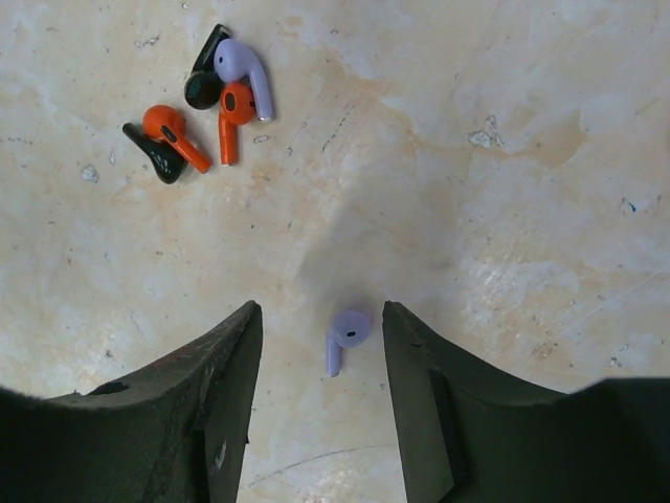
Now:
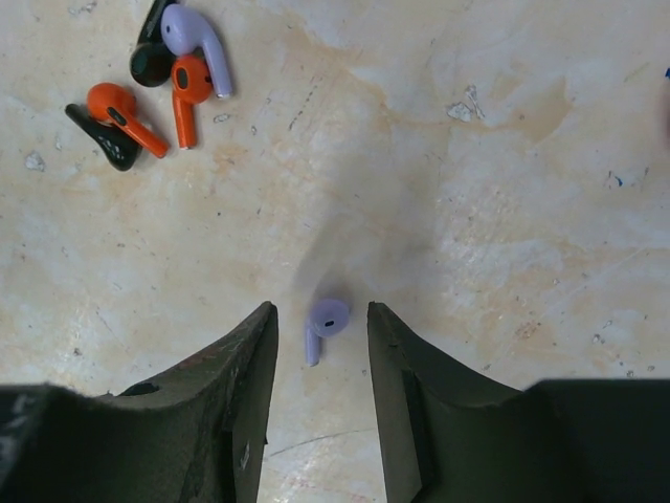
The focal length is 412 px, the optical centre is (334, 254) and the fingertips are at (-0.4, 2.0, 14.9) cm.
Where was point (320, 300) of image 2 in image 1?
[343, 311]
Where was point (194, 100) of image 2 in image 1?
[238, 121]
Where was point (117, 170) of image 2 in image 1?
[163, 183]
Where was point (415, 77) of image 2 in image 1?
[439, 106]
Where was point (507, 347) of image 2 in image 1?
[523, 366]
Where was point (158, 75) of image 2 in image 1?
[208, 99]
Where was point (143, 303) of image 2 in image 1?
[175, 309]
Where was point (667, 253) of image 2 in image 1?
out of view
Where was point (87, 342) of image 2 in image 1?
[119, 344]
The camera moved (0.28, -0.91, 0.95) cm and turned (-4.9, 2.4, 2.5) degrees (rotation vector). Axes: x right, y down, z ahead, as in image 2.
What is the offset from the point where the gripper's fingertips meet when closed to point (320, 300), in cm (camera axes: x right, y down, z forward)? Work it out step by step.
Match in image 1: (343, 311)
Lens distortion: small
With the camera's turn undone = (343, 311) rotated by (4.9, -2.4, -2.5) degrees = (327, 275)
Parallax in y = 275 - 300 = -25 px
Pixels from centre = 275 - 254 = 21 px
Depth = (focal length · move down - pixels from centre · move ahead) / parallax = (412 · (-0.91) - 21 · 0.95) / (-25) = (-374.92 - 19.95) / (-25) = -394.87 / (-25) = 15.8 cm
Right of the camera = (x - centre x) · depth / focal length = (320 - 334) · 15.8 / 412 = -0.5 cm
Down from the camera = (y - centre y) · depth / focal length = (300 - 254) · 15.8 / 412 = 1.8 cm
Offset = (right, down, depth) - fingertips = (-0.5, 1.8, 15.8) - (-0.4, 2.0, 14.9) = (-0.1, -0.2, 0.9) cm
Between the fingers? maybe
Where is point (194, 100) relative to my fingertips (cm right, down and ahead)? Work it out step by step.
Match in image 1: (238, 121)
Lens distortion: small
With the camera's turn undone = (238, 121) rotated by (4.9, -2.4, -2.5) degrees = (209, 84)
Parallax in y = 84 - 100 = -16 px
Pixels from centre = 84 - 254 = -170 px
Depth = (focal length · move down - pixels from centre · move ahead) / parallax = (412 · (-0.91) - (-170) · 0.95) / (-16) = (-374.92 - (-161.5)) / (-16) = -213.42 / (-16) = 13.3 cm
Right of the camera = (x - centre x) · depth / focal length = (194 - 334) · 13.3 / 412 = -4.5 cm
Down from the camera = (y - centre y) · depth / focal length = (100 - 254) · 13.3 / 412 = -5.0 cm
Offset = (right, down, depth) - fingertips = (-4.5, -5.0, 13.3) - (-0.4, 2.0, 14.9) = (-4.1, -7.0, -1.6) cm
Between the fingers? no
